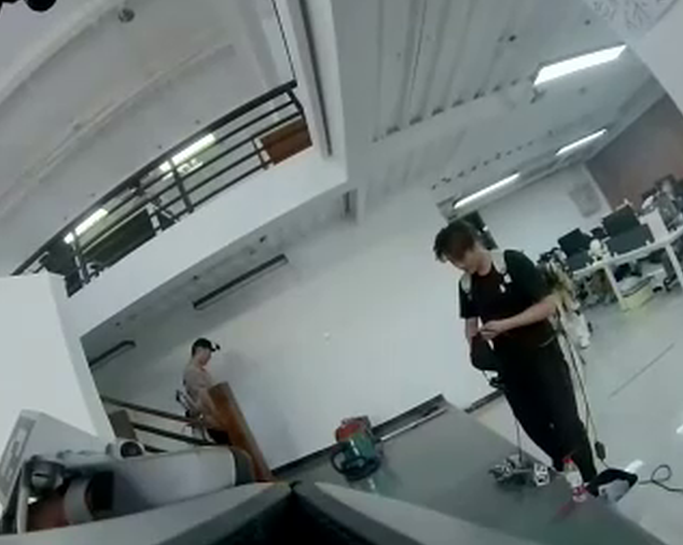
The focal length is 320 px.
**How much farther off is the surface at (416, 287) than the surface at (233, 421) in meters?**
1.47 m.

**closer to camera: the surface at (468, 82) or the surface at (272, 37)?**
The surface at (468, 82).

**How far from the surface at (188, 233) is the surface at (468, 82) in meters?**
2.96 m.

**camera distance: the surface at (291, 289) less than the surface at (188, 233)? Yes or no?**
No.

